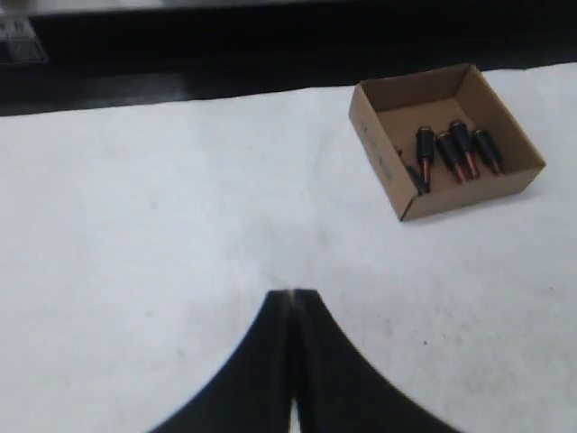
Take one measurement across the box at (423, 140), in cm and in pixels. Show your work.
Physical size: about 19.0 cm
Endpoints: (368, 155), (513, 117)
Size in pixels = sqrt((513 - 368)^2 + (155 - 117)^2) = 150 px
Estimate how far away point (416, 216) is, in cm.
51.8
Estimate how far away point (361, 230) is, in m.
0.499
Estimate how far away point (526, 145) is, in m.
0.549
